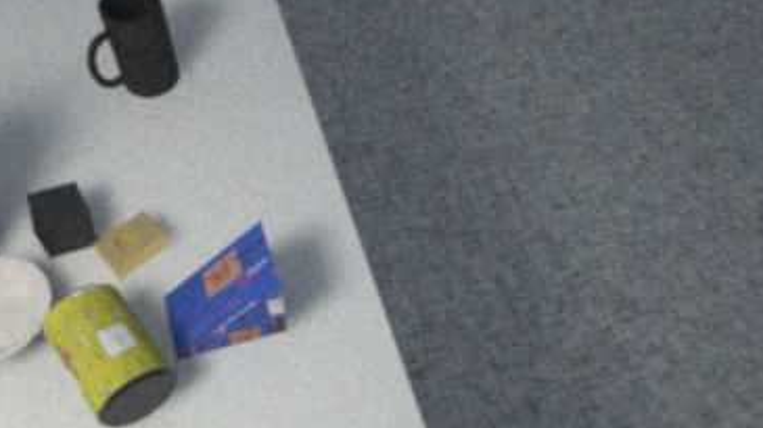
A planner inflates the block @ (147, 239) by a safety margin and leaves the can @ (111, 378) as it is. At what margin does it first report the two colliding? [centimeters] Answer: 3
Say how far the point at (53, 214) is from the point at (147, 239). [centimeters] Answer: 9
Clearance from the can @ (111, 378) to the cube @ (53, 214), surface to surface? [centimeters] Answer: 8
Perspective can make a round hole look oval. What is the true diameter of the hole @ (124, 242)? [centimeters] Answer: 2
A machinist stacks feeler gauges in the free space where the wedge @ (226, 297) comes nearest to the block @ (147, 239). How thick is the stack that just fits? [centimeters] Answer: 4
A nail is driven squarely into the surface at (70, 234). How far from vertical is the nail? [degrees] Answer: 89
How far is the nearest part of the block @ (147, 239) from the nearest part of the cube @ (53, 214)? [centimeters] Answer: 1
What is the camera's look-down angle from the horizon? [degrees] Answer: 55
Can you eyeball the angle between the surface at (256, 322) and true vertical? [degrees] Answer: 0
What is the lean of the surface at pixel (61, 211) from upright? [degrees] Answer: 89
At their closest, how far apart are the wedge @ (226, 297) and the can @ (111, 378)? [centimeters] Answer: 2
